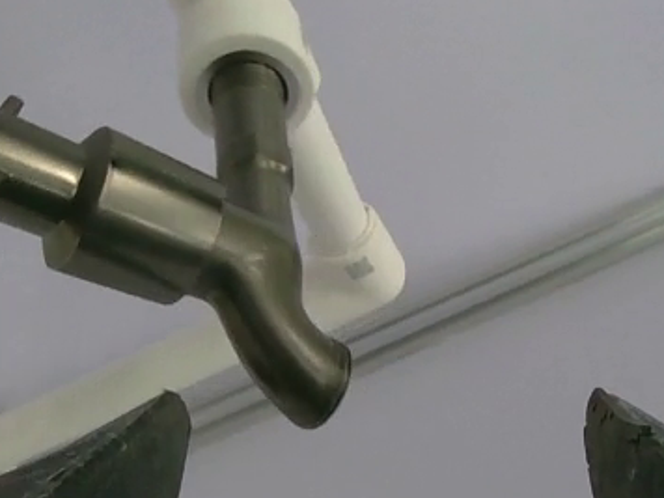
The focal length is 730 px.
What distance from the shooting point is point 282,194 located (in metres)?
0.18

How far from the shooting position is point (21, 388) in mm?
684

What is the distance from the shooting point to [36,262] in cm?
63.3

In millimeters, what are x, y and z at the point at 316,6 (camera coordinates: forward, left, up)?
(567, 10, 180)

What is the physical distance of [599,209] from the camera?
680 millimetres

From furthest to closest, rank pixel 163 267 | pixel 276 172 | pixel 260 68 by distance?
pixel 260 68 > pixel 276 172 > pixel 163 267

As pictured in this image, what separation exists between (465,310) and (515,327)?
5.0 cm

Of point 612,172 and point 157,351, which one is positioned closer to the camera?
point 157,351

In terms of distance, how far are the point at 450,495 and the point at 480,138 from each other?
0.983 feet

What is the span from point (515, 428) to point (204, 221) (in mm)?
479

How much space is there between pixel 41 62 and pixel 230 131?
16.84 inches

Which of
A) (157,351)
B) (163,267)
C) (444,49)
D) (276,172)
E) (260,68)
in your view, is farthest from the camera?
(444,49)

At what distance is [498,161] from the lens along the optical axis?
0.64 m

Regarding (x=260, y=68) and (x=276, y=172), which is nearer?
(x=276, y=172)

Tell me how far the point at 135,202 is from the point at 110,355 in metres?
0.57

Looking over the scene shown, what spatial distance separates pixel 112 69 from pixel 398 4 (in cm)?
22.0

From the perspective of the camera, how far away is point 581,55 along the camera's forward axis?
0.61m

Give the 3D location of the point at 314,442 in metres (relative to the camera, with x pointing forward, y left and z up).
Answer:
(0.650, 0.015, -0.175)

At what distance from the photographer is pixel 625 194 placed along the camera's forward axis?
2.218 ft

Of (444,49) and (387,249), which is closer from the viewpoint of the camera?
(387,249)

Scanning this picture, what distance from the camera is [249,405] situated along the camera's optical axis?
700mm

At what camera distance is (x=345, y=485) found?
59.5 centimetres

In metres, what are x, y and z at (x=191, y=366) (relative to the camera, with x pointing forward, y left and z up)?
(0.348, 0.066, -0.056)
